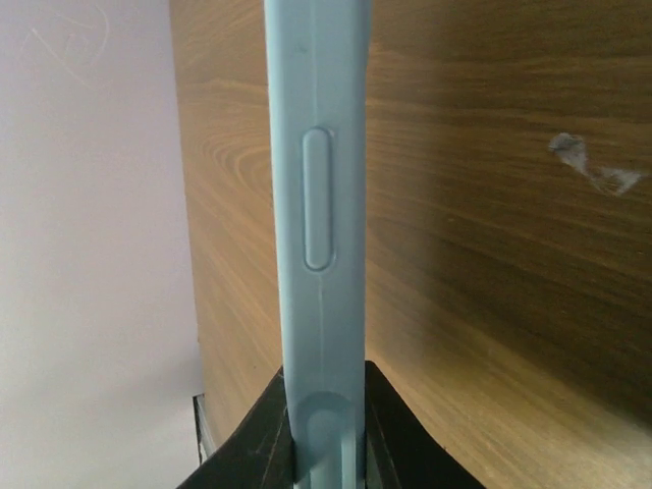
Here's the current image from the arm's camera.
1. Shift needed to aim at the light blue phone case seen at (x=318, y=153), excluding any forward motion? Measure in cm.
Left 0.2 centimetres, then up 6.0 centimetres
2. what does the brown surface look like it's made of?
It looks like wood or a wood-grain laminate.
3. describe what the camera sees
A slim light blue item that looks like a phone case seen edge-on, between black gripper fingers, above a brown wood-grain surface with a pale whitish area on the left.
